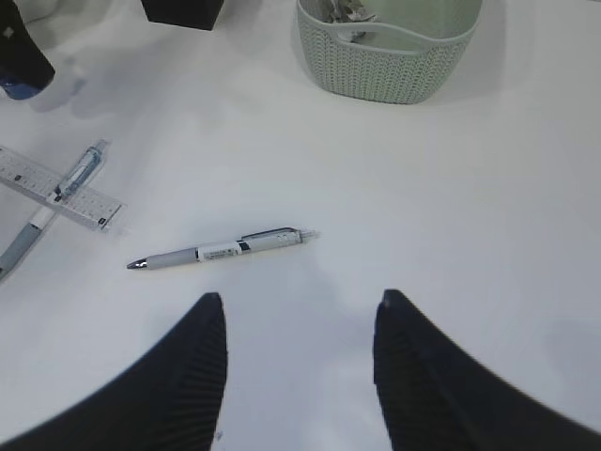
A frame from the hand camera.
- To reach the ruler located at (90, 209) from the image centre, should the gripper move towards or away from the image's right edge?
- away from
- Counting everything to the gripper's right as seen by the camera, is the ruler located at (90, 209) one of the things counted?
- no
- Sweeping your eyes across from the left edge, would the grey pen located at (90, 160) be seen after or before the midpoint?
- before
